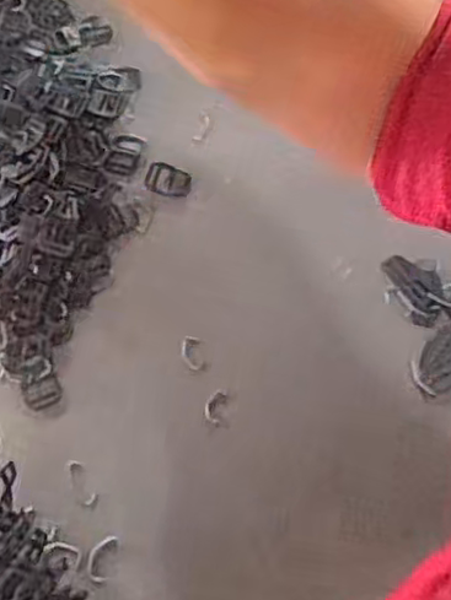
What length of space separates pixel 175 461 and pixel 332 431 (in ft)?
0.50

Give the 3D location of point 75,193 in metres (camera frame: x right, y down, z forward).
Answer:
(-0.166, -0.118, 0.866)

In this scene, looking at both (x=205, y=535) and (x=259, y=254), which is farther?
(x=259, y=254)

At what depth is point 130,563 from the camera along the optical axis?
0.75 meters

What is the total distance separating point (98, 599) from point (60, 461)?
12.3 centimetres

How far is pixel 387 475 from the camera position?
2.589 ft

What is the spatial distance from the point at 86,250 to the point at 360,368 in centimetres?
30.6

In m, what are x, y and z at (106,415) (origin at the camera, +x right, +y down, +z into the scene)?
(-0.118, 0.111, 0.801)

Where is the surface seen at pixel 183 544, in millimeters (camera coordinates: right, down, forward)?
(-40, 219, 767)

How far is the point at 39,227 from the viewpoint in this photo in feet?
2.75

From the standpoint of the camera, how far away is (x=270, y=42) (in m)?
0.28

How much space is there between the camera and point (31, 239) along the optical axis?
2.739 ft

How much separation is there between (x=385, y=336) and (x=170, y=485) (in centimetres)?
25.9

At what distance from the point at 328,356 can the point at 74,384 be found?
256mm

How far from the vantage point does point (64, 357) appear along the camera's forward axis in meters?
0.81

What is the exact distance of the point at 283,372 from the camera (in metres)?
0.82

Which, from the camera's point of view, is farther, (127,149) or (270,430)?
(127,149)

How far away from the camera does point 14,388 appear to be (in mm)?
793

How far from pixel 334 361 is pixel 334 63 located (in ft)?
1.81

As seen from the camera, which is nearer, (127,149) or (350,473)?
(350,473)

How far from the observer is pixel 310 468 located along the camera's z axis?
31.19 inches
